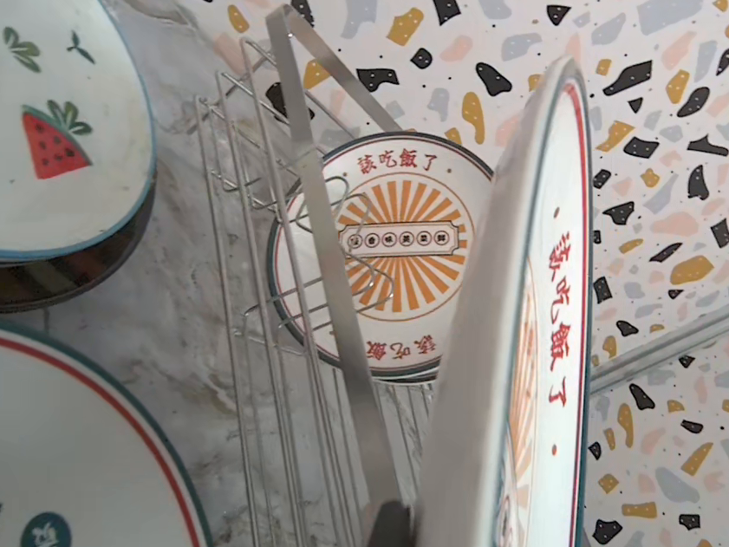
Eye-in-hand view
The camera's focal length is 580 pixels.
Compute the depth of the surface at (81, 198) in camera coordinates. about 0.275 m
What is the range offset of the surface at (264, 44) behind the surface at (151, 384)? about 0.261 m
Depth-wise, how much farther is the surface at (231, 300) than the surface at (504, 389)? about 0.302 m
